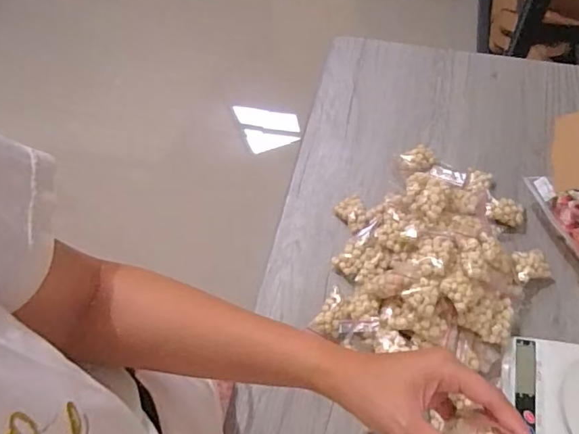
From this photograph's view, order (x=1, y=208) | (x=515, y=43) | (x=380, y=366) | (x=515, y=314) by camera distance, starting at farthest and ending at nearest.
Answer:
1. (x=515, y=43)
2. (x=515, y=314)
3. (x=380, y=366)
4. (x=1, y=208)

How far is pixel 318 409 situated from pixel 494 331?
229 millimetres

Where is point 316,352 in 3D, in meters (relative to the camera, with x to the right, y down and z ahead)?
(0.024, 0.099, 0.370)

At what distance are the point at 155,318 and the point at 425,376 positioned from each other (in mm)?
203

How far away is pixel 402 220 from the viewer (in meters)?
0.619

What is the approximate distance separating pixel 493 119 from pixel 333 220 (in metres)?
0.303

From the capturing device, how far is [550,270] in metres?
0.585

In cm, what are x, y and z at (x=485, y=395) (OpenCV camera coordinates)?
(13.5, 12.1, 32.1)

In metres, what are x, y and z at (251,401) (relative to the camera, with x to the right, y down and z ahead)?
(-0.037, 0.216, 0.619)

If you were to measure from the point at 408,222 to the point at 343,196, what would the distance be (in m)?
0.116

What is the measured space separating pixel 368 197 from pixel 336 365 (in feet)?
1.155

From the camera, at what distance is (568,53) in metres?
0.926

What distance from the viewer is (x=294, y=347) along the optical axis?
374mm

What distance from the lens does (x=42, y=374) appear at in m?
0.268

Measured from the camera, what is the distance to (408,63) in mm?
773

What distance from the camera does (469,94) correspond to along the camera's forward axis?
28.97 inches

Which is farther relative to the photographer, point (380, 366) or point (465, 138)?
point (465, 138)

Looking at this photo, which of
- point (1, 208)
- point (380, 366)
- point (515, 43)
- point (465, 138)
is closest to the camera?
point (1, 208)

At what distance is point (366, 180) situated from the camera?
695 millimetres

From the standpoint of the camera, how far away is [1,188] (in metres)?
0.316

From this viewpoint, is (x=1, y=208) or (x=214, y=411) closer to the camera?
(x=1, y=208)

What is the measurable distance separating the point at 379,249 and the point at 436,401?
27.0cm

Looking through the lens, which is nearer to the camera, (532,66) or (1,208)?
(1,208)
